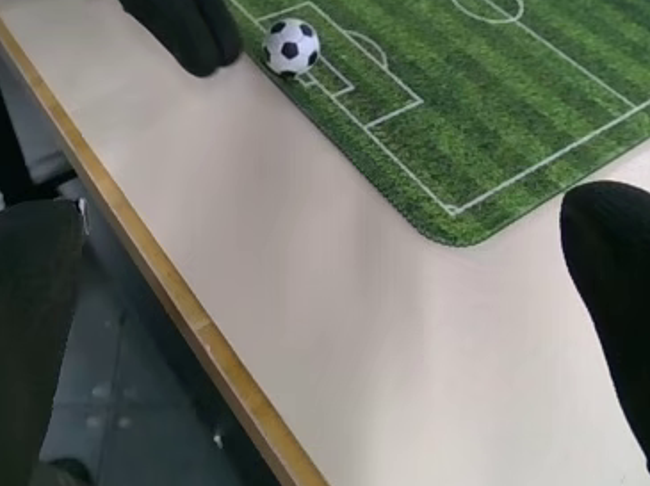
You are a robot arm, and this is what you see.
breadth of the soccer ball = 2.2 cm
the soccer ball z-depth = 28.5 cm
